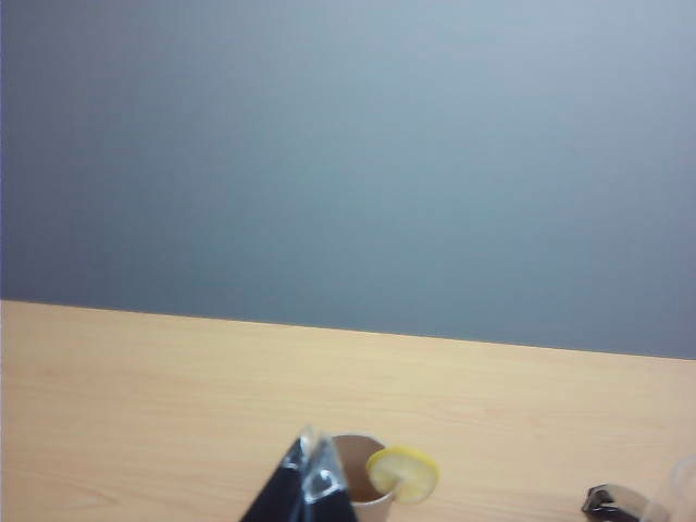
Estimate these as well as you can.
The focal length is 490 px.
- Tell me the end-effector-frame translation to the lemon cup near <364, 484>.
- 1.3 cm right, 28.3 cm down, 20.8 cm forward.
